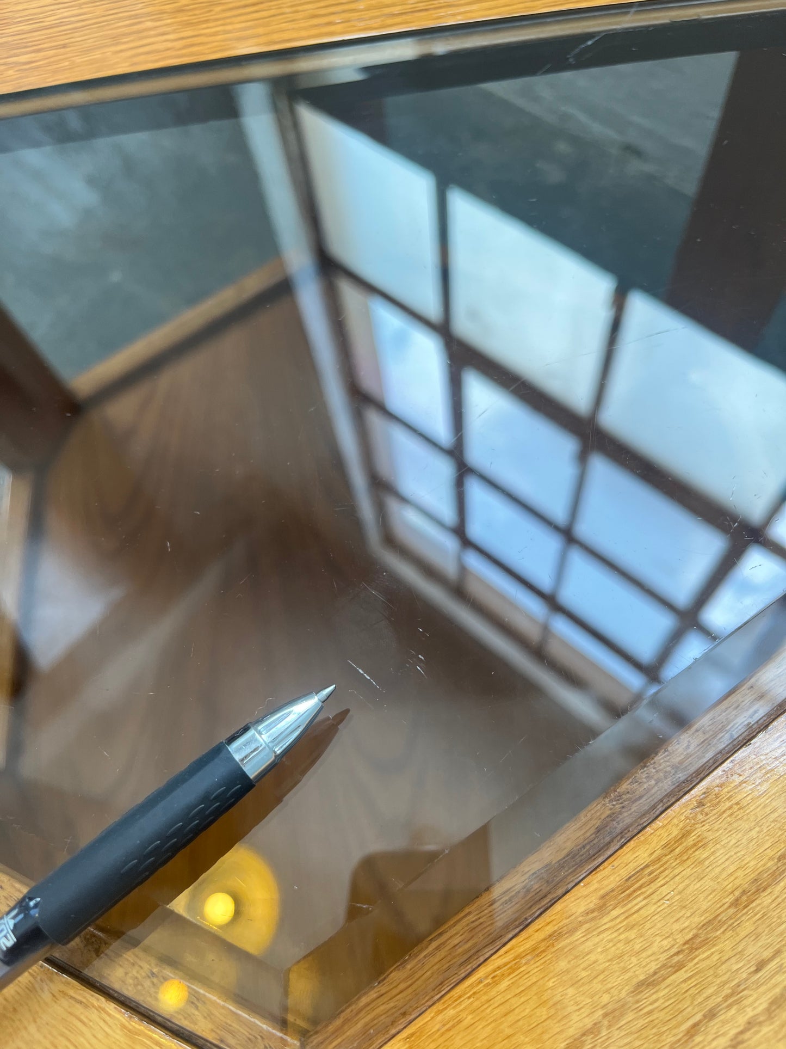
> the pen barrel at (x=137, y=844) how wide
(Unit: cm) Number only.
1.1
> How far into the scene is the pen barrel at (x=137, y=844), counting from the camera in cm? Number only.
16.4
